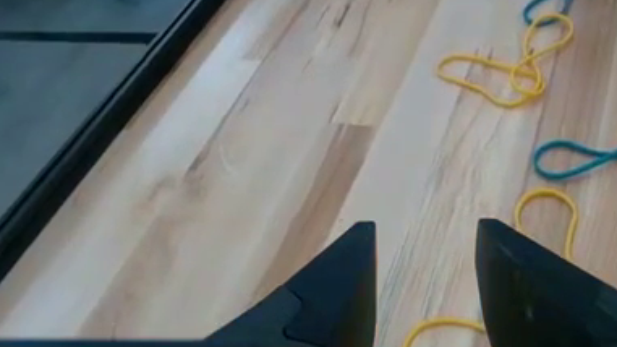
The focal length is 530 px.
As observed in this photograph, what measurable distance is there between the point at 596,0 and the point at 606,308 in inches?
13.16

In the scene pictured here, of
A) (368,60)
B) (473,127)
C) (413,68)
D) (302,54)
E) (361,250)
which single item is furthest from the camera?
(302,54)

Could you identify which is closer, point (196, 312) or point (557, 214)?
point (557, 214)

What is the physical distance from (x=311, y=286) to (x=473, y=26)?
0.331 meters

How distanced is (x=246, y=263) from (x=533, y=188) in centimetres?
16.7

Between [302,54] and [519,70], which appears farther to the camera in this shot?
[302,54]

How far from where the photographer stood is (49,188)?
41.9 centimetres

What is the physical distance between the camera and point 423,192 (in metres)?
0.294

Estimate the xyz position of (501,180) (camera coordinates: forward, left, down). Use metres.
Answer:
(0.277, -0.106, 0.004)

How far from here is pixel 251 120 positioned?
1.295 ft

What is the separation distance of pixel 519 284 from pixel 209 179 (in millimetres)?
311

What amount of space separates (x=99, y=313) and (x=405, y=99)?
23.2 centimetres

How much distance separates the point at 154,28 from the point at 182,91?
6.873 ft

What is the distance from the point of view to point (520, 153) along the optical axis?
0.923 feet

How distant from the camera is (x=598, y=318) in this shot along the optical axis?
62 mm

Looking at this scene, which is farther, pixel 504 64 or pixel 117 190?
pixel 117 190

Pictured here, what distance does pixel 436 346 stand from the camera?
0.240 metres

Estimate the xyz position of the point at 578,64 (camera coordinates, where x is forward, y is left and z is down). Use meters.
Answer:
(0.302, -0.167, -0.068)

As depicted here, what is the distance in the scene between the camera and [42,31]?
9.270 feet

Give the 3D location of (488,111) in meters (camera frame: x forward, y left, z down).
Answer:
(0.309, -0.110, -0.038)

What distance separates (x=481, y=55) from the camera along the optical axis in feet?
1.115

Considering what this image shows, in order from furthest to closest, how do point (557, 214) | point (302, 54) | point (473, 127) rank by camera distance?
1. point (302, 54)
2. point (473, 127)
3. point (557, 214)

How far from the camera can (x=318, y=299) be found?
72mm
